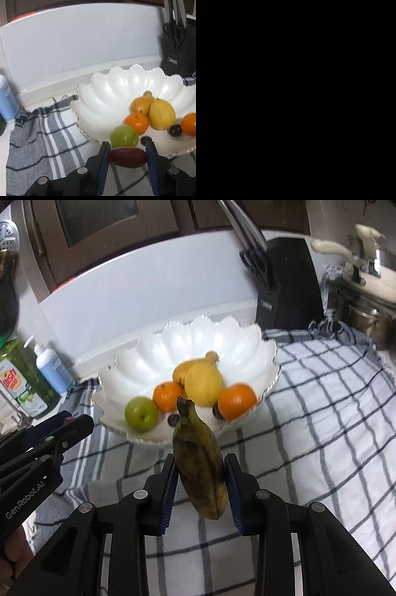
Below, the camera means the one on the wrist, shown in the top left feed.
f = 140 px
The range from the camera to the white scalloped bowl at pixel [105, 93] is 0.345 m.
Depth-wise, the lemon at pixel [161, 114] exceeds the dark red fruit at pixel [128, 157] by 0.130 m.
Of the green apple at pixel [124, 137] and the black knife block at pixel [184, 47], the one sitting further away is the black knife block.
The distance from the camera to the point at [114, 115] minus the distance to the point at [43, 177] comes out to 0.237 m.
The point at [113, 30] sits deeper in the scene than the yellow-orange fruit at pixel [141, 103], by 0.093 m.
Between the dark red fruit at pixel [128, 157] and the lemon at pixel [161, 114], the distance is 0.161 m.
